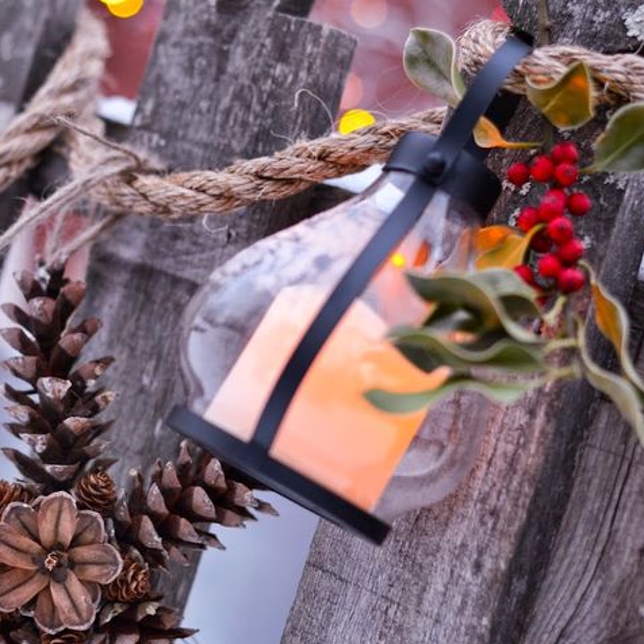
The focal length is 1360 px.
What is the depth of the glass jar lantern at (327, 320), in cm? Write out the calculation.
Edges: (516, 32), (336, 526)
True size ≈ 23.1 cm
Size in pixels = √((516 − 336)² + (526 − 32)²) = 526 px
Depth = focal length × true size / size in pixels = 1360 × 23.1 / 526 = 59.7 cm
